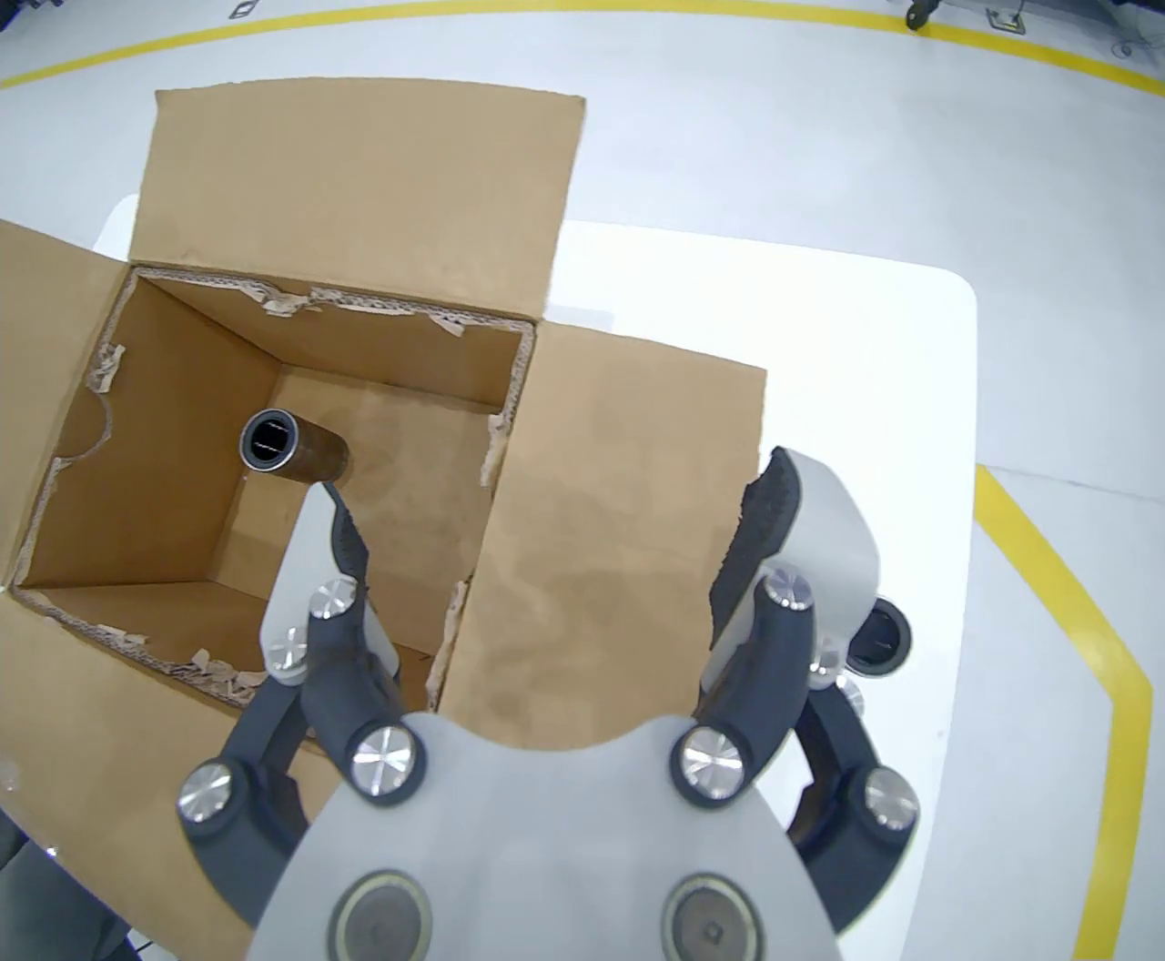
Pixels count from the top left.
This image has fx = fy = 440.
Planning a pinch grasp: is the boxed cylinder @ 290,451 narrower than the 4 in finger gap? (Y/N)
Y

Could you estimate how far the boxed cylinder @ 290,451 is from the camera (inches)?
12.7 in

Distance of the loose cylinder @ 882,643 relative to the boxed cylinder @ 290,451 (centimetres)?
43.6 cm

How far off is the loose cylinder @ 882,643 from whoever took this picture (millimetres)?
265 mm

